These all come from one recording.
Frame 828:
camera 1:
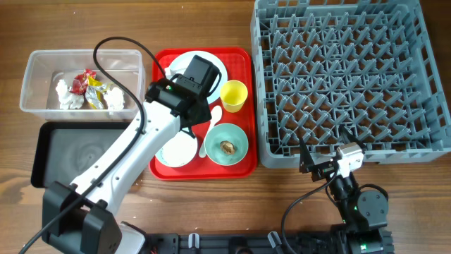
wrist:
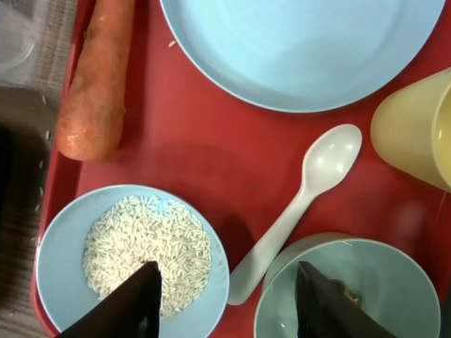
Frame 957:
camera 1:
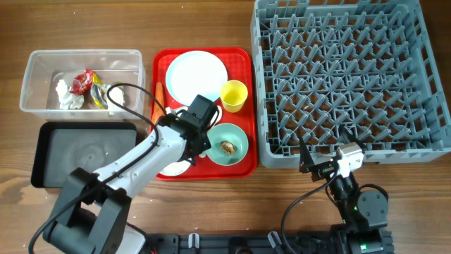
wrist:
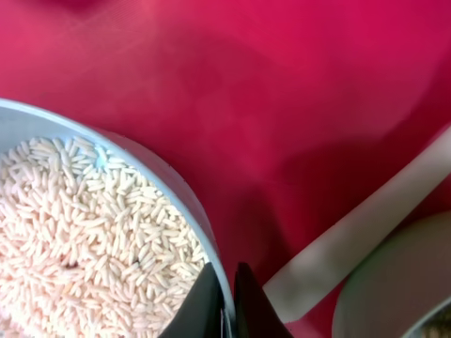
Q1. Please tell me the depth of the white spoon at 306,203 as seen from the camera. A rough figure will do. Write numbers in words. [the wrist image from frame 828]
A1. twenty-two centimetres

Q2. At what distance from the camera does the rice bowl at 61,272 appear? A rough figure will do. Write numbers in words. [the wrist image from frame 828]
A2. twenty centimetres

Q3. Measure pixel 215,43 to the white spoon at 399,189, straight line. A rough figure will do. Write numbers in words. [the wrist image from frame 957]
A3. eight centimetres

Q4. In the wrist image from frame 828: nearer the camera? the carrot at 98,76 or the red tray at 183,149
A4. the carrot

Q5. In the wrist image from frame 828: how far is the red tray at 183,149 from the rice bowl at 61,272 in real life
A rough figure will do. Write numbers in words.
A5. twelve centimetres

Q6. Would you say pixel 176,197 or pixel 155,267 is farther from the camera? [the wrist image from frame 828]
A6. pixel 176,197

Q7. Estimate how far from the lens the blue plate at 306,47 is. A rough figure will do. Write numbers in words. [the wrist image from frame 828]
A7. twenty-one centimetres

